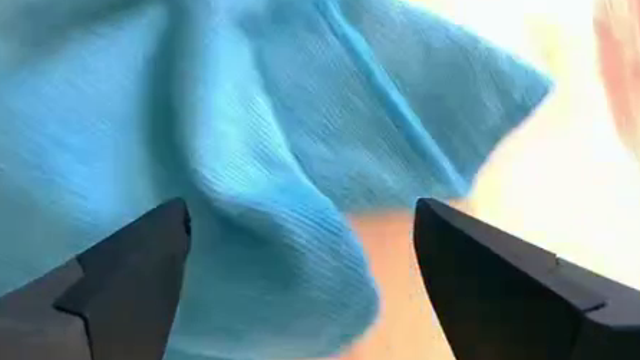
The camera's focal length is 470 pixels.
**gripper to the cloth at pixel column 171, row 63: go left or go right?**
From what I can see, left.

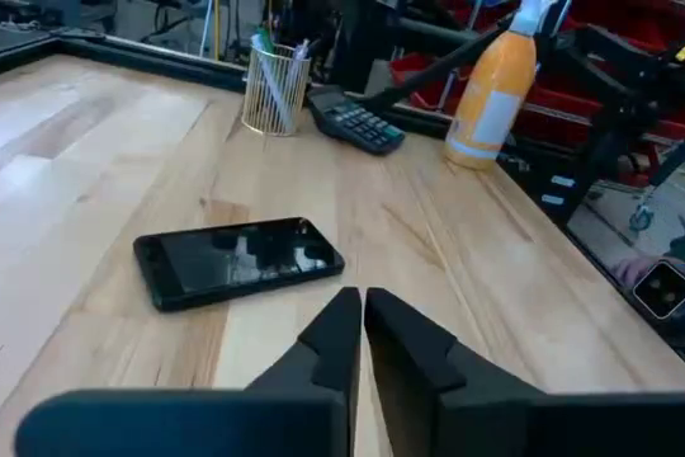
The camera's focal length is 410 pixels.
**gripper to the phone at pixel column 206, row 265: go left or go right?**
From what I can see, left.

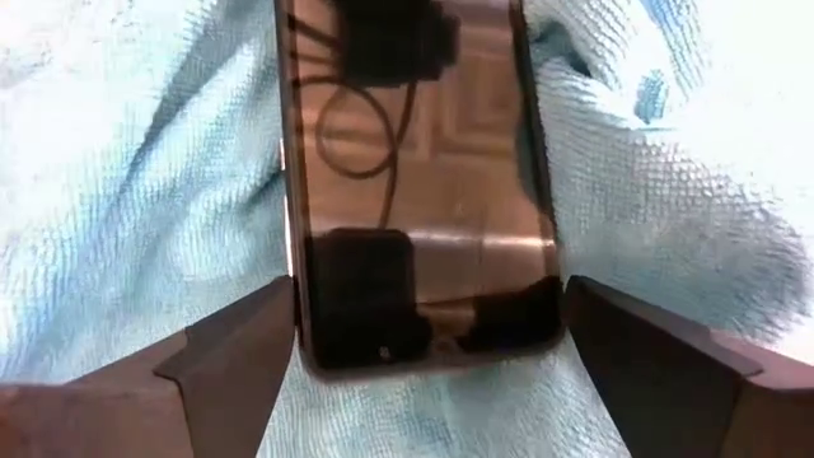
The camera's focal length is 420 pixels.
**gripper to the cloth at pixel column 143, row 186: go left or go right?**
From what I can see, left.

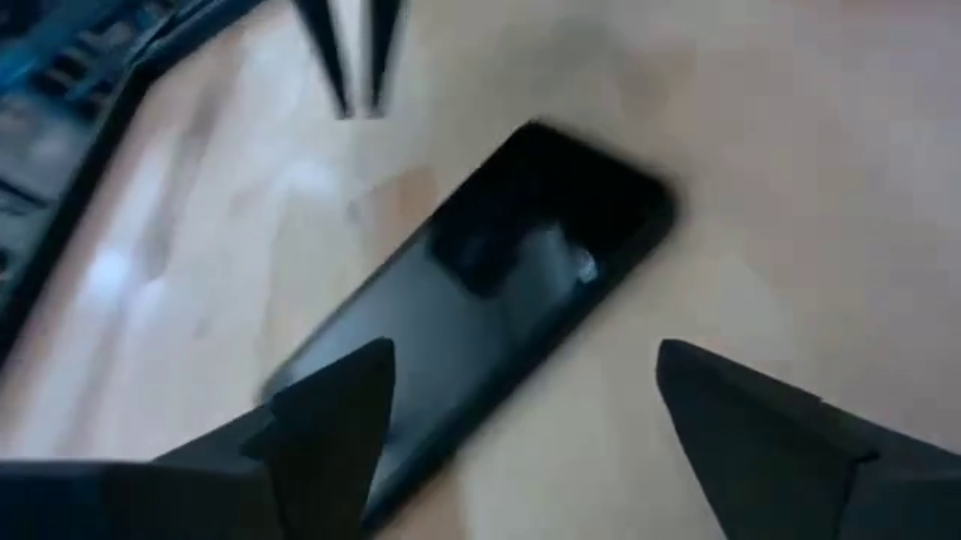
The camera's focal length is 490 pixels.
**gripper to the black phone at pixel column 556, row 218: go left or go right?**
From what I can see, right.

